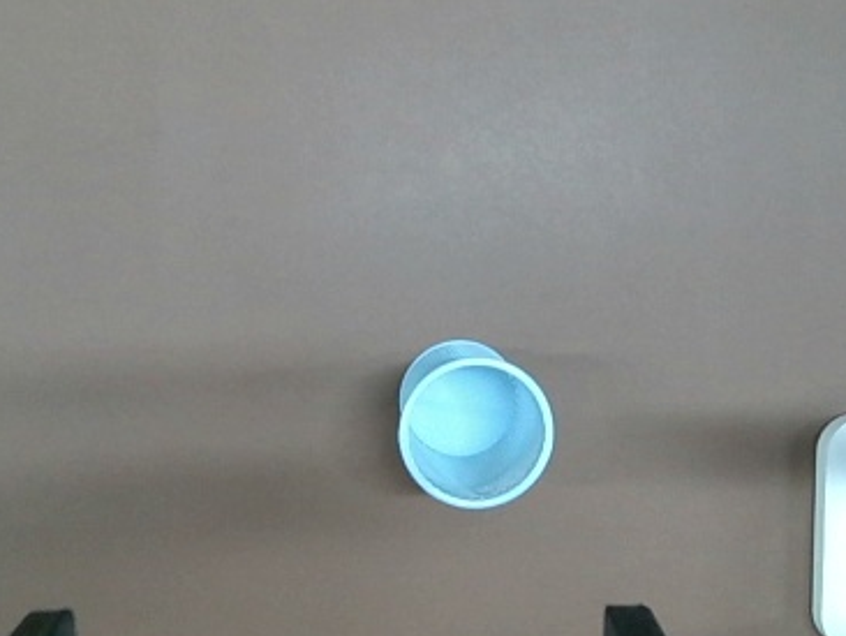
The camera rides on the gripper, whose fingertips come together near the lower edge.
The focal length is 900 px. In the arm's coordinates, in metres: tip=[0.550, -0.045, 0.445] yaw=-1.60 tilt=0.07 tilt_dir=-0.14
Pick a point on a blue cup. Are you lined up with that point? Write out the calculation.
Blue cup: at (475, 412)
Where the gripper would land: (374, 350)
Offset right in the picture ~ 0.067 m
Offset up in the picture ~ -0.042 m
Picture right, in the arm's axes = (cos(yaw), sin(yaw)) = (cos(-1.60), sin(-1.60)) = (-0.029, -1.000)
Picture up, in the arm's axes = (-sin(yaw), cos(yaw)) = (1.000, -0.029)
Move = offset right * picture right + offset up * picture up = 0.067 * (-0.029, -1.000) + (-0.042) * (1.000, -0.029) = (-0.044, -0.066) m
Target = tip + move = (0.550, -0.045) + (-0.044, -0.066) = (0.506, -0.111) m
Distance to move = sqrt((-0.044)**2 + (-0.066)**2) = 0.079 m
Lined up (within 0.02 m)? 0.079 >= 0.02, so no
